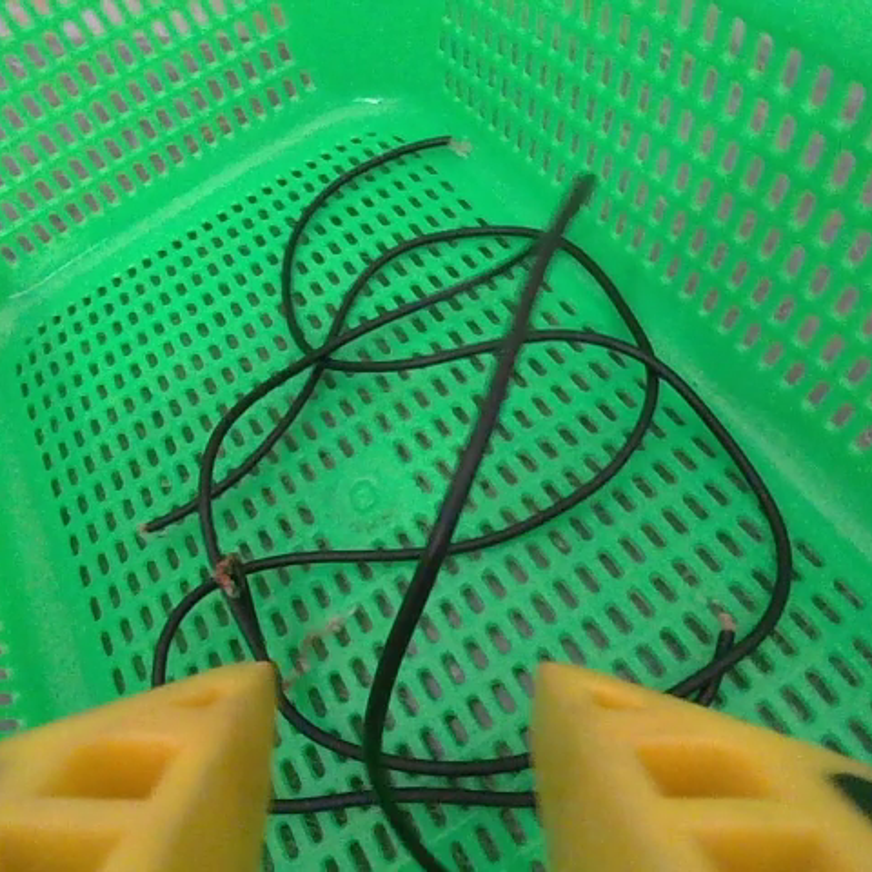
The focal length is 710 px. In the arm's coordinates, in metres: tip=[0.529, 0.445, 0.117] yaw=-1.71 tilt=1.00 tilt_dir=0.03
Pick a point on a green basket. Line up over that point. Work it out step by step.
Green basket: at (689, 162)
Going straight down, the gripper lands at: (493, 756)
Offset right in the image ~ 0.061 m
Offset up in the image ~ 0.125 m
Image right, in the arm's axes = (cos(yaw), sin(yaw)) = (cos(-1.71), sin(-1.71)) = (-0.139, -0.990)
Image up, in the arm's axes = (-sin(yaw), cos(yaw)) = (0.990, -0.139)
Move = offset right * image right + offset up * image up = 0.061 * (-0.139, -0.990) + 0.125 * (0.990, -0.139) = (0.115, -0.078) m
Goal = tip + move = (0.529, 0.445) + (0.115, -0.078) = (0.644, 0.367) m
Length of the move = sqrt(0.115**2 + (-0.078)**2) = 0.139 m
Lined up before moving (within 0.02 m)? 0.139 >= 0.02, so no
